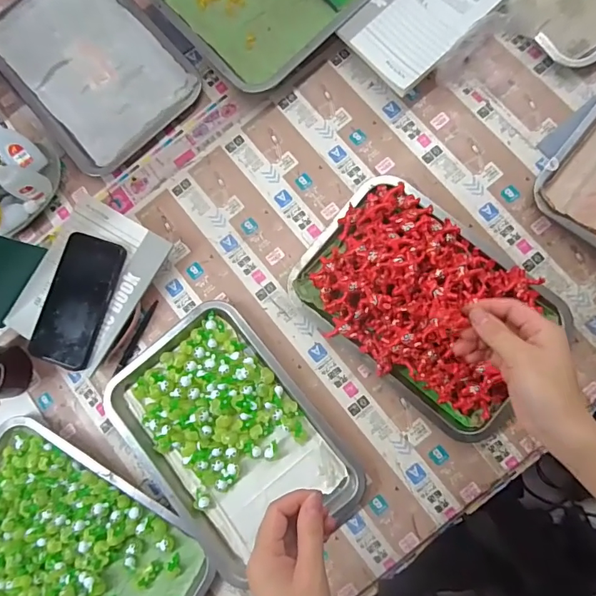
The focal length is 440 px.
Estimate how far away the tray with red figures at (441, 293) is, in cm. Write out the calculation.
Edge pixels: (301, 258), (502, 423)
Physical size ≈ 31.2 cm
Apparent size = √((502 - 301)² + (423 - 258)²) = 260 px
Depth = focal length × physical size / apparent size = 440 × 31.2 / 260 = 52.8 cm
